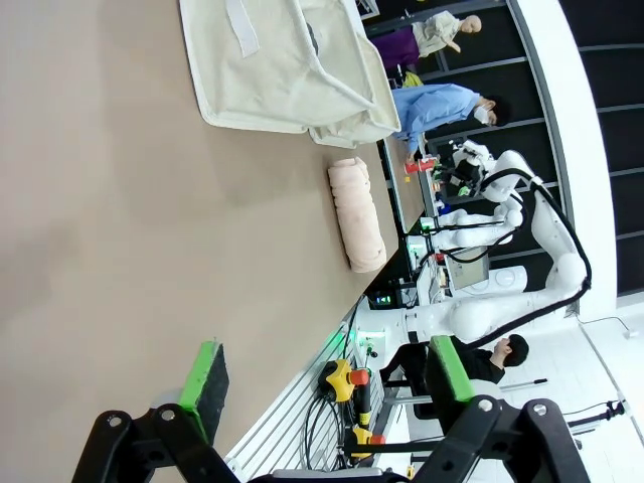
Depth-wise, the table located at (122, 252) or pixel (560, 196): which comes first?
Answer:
the table located at (122, 252)
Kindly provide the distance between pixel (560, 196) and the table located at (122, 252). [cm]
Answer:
~438.7 cm
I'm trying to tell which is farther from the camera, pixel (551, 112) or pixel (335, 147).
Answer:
pixel (551, 112)
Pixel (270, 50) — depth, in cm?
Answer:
~31.7 cm
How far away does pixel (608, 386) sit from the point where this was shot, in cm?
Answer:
~233.1 cm
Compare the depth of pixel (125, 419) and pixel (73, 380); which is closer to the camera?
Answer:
pixel (125, 419)
